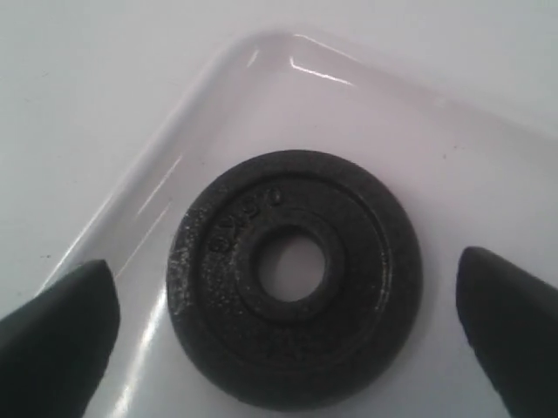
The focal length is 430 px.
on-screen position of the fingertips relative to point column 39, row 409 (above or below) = Above.
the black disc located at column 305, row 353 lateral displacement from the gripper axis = Right 0.9 centimeters.
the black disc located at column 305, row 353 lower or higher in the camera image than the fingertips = Lower.
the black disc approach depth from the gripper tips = 1.0 centimeters.
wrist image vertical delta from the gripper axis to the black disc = Down 2.6 centimeters.
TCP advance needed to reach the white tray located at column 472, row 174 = 5.9 centimeters.
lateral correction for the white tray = Right.
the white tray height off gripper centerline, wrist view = Up 1.8 centimeters.
